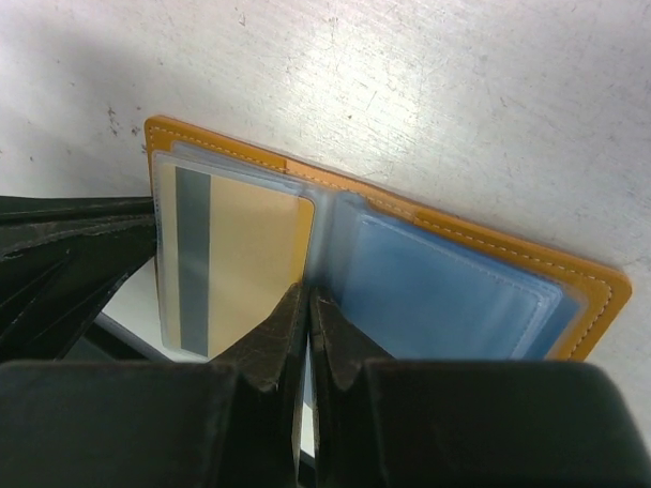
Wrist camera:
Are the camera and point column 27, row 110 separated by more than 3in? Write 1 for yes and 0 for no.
1

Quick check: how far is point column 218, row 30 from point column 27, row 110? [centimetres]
11.0cm

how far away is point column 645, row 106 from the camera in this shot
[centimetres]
9.3cm

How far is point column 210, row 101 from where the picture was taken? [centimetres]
13.8cm

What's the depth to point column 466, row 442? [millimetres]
30mm

